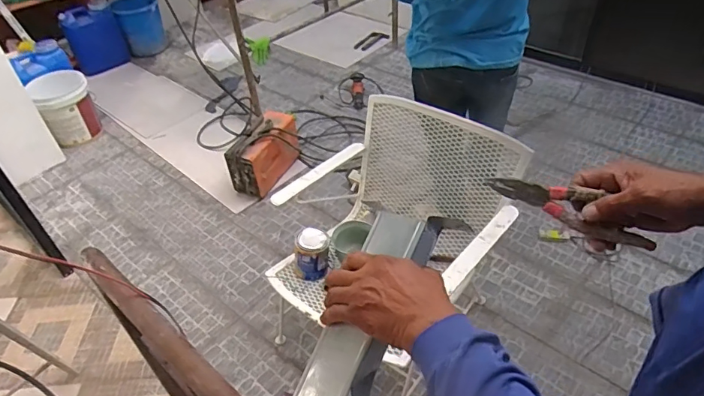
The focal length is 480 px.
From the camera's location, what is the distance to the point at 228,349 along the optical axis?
180.8 centimetres

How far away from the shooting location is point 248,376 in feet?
5.602

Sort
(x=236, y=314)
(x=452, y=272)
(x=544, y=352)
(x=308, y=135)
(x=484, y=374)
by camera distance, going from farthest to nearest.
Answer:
(x=308, y=135) → (x=236, y=314) → (x=544, y=352) → (x=452, y=272) → (x=484, y=374)

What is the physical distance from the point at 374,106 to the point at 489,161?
0.431 m

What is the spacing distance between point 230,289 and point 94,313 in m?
0.598

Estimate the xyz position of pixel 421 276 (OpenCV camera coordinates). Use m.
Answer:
(0.073, 0.082, 0.502)

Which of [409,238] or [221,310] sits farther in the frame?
[221,310]

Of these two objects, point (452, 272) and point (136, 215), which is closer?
point (452, 272)

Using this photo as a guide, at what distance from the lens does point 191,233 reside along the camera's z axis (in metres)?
2.355

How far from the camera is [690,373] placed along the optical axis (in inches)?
17.67

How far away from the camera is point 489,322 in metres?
1.775

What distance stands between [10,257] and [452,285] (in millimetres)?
2140

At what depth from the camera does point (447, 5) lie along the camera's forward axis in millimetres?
1365

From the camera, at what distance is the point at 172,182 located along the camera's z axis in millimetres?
2727

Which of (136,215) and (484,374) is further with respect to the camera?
(136,215)

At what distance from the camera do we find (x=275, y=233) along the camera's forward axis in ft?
7.426

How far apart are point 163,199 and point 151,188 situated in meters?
0.156

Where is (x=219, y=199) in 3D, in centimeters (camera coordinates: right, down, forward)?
(-69.9, 1.0, 253.1)

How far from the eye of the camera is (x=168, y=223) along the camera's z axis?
2.429 m

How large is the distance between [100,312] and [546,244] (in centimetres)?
193.3

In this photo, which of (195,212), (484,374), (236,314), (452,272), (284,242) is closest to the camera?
(484,374)

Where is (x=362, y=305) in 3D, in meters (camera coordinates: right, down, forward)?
(0.011, 0.110, 0.490)

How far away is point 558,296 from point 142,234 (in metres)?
1.925
